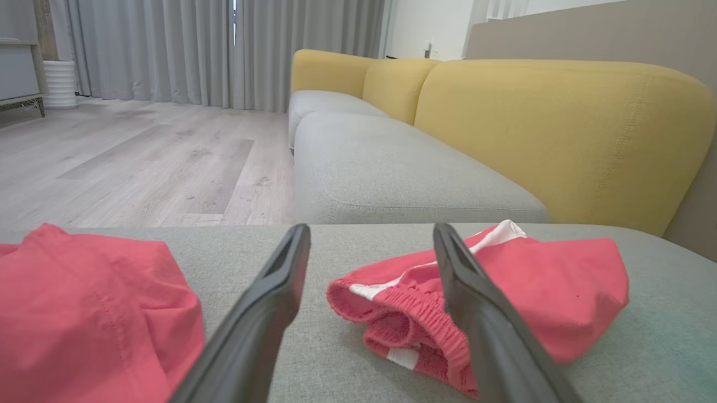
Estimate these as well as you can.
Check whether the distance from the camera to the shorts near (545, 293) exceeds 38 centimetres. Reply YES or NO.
NO

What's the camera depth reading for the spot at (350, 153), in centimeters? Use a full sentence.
The distance from the camera to the spot at (350, 153) is 81.3 centimetres.

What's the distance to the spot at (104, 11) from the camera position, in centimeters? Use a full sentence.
Seen from the camera, the spot at (104, 11) lies at a depth of 276.0 centimetres.

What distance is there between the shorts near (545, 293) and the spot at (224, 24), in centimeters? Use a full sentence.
From the shorts near (545, 293) to the spot at (224, 24) it is 360.0 centimetres.

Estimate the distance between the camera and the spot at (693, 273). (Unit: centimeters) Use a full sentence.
The distance from the camera to the spot at (693, 273) is 39.6 centimetres.

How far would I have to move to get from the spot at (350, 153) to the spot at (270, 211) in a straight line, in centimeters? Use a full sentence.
The segment joining the spot at (350, 153) and the spot at (270, 211) has a length of 56.6 centimetres.

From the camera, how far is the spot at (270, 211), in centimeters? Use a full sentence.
The spot at (270, 211) lies at roughly 124.6 centimetres from the camera.

